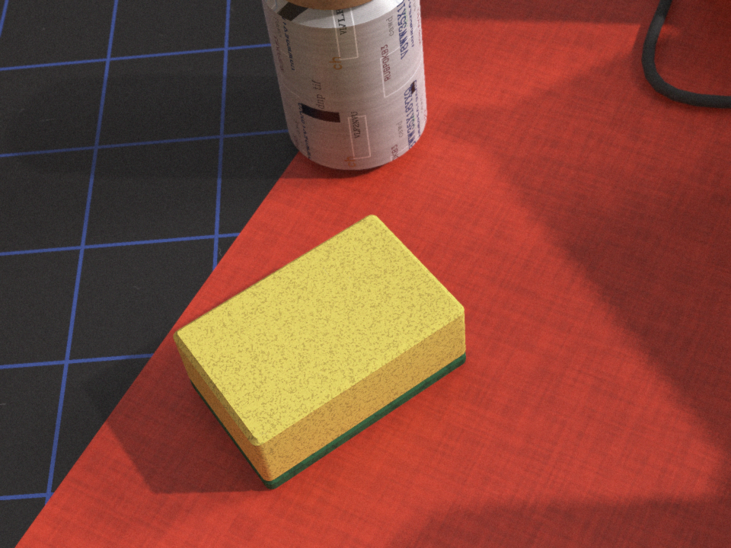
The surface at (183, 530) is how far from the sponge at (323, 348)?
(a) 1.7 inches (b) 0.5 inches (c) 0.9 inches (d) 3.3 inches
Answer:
d
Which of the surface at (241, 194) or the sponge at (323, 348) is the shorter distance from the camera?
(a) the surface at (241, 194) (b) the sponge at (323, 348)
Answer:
b
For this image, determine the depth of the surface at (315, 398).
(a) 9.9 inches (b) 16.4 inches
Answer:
b
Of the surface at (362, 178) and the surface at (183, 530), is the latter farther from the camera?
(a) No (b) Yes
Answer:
a
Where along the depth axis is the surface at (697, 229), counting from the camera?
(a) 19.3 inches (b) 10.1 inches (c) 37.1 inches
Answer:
a
